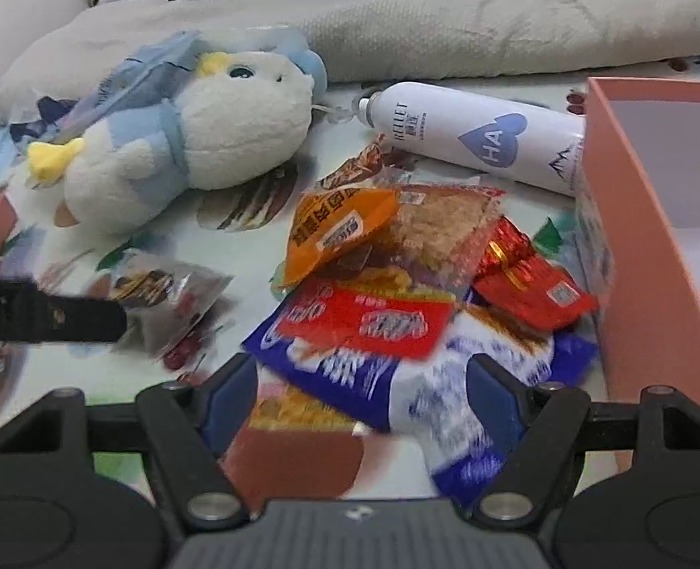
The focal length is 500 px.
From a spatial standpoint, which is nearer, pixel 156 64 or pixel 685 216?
pixel 685 216

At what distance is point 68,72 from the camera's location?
1.865 feet

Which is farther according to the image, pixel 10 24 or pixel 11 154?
pixel 10 24

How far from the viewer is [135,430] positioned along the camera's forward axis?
0.083 meters

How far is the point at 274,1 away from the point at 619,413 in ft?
2.005

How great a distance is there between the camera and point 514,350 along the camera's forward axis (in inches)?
9.70

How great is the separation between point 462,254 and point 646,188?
13.6 cm

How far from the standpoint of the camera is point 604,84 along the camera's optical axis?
9.42 inches

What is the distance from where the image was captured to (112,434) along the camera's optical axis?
0.271 feet

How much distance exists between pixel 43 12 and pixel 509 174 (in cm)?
165.2

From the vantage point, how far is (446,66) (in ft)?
1.506

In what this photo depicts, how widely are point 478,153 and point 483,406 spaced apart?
272mm

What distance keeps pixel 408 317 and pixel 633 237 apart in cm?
12.7

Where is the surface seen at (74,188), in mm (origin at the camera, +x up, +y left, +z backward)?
(72, 219, -346)

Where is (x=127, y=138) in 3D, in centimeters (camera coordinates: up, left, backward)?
(11.0, 17.3, -34.8)

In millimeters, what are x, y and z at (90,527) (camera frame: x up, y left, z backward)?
(-31, 32, -50)

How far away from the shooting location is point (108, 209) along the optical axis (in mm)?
356

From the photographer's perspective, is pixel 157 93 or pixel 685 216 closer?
pixel 685 216

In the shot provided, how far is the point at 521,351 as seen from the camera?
0.247 metres

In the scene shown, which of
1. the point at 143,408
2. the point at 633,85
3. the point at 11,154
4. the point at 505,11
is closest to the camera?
the point at 143,408

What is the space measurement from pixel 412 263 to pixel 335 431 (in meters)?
0.114

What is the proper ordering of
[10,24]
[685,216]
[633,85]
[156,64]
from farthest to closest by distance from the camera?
[10,24] → [156,64] → [685,216] → [633,85]

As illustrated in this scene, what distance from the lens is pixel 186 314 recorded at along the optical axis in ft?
1.025
